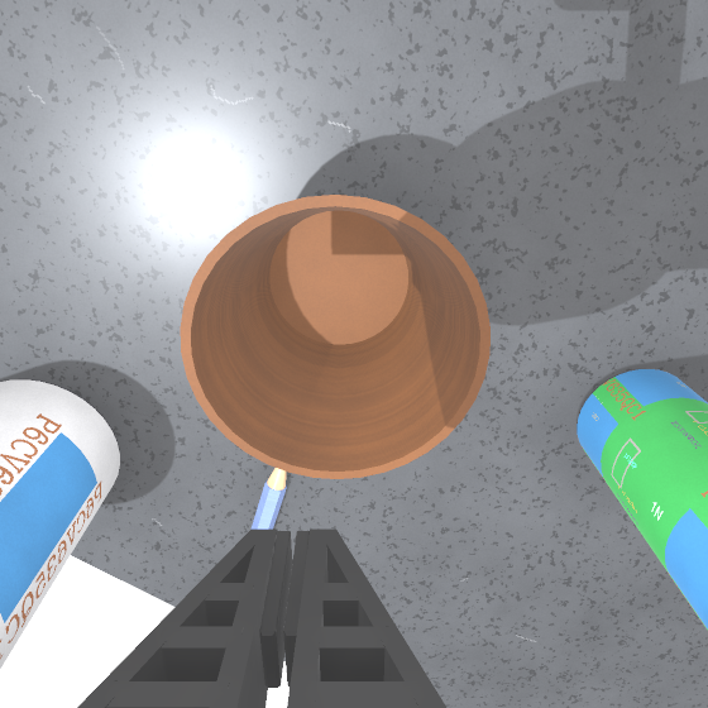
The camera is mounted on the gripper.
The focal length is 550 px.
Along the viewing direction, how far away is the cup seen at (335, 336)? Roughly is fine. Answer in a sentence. The distance between the lens and the cup seen at (335, 336) is 0.24 m.
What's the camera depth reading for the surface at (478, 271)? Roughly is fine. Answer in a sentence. The camera's distance to the surface at (478, 271) comes out to 0.23 m.
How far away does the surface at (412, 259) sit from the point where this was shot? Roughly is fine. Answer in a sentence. The surface at (412, 259) appears at a camera distance of 0.21 m.
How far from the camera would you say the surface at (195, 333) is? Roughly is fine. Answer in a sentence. From where the picture was taken, the surface at (195, 333) is about 0.16 m away.
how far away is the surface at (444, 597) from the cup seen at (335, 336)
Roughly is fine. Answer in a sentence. The distance separating the cup seen at (335, 336) and the surface at (444, 597) is roughly 0.17 m.
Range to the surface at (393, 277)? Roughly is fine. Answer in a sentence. Relative to the camera, the surface at (393, 277) sits at a depth of 0.23 m.
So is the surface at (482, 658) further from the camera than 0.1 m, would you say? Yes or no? yes
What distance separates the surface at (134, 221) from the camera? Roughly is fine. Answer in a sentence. From the viewpoint of this photo, the surface at (134, 221) is 0.22 m away.
